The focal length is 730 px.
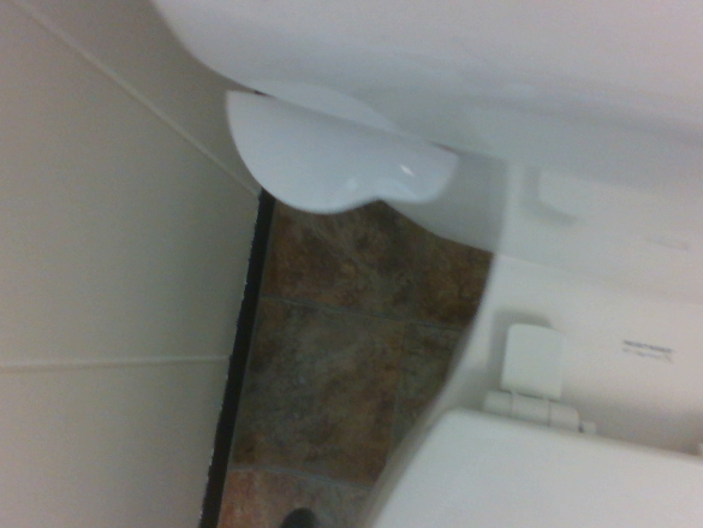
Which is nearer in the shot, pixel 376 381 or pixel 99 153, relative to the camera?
pixel 99 153

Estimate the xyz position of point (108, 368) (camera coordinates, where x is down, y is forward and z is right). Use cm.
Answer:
(8.0, 55.8, -18.5)

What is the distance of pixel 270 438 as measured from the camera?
3.092 feet

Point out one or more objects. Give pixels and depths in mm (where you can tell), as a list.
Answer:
- lever (334, 160)
- seat lid (564, 490): 444 mm

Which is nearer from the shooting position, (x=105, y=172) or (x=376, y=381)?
(x=105, y=172)

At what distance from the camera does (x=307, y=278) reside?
0.96 metres

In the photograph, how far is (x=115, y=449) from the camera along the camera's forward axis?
23.34 inches

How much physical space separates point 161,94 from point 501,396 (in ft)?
1.16

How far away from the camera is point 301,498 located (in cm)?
93.2

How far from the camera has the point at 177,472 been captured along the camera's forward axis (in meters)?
0.74

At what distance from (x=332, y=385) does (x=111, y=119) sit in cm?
51.7

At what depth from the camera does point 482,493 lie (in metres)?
0.45

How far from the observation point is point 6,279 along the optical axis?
1.391ft

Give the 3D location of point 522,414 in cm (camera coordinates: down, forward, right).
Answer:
(9.9, 48.5, 11.3)

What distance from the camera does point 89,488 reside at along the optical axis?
0.56 m

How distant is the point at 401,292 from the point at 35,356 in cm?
55.2

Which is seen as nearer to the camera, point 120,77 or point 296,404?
point 120,77

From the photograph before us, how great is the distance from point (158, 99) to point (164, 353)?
0.739 ft
